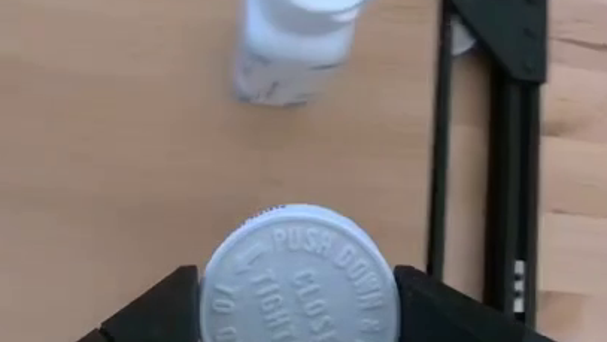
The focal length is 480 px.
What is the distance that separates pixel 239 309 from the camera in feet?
0.340

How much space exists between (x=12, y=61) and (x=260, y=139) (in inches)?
4.46

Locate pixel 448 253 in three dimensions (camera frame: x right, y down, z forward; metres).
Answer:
(0.079, 0.046, 0.274)

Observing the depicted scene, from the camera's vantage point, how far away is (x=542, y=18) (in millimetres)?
294

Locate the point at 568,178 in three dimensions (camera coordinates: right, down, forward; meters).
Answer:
(0.159, 0.005, 0.307)

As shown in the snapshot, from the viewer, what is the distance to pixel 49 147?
0.200 metres

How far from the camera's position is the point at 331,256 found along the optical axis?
0.106 metres

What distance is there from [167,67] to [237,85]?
34mm

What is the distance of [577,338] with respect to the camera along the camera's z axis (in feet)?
0.959

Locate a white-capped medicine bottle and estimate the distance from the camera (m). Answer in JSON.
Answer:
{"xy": [302, 309], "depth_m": 0.104}

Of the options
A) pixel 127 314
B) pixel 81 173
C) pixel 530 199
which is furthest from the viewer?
pixel 530 199

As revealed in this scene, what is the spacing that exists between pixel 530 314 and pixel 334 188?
13.2 centimetres

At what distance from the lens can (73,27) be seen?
0.210 metres

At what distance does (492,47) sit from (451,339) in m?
0.236

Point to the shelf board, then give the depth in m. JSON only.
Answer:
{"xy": [6, 154], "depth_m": 0.195}

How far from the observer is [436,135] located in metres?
0.243

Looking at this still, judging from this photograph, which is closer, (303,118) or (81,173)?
(81,173)

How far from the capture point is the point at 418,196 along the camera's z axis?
23.5cm
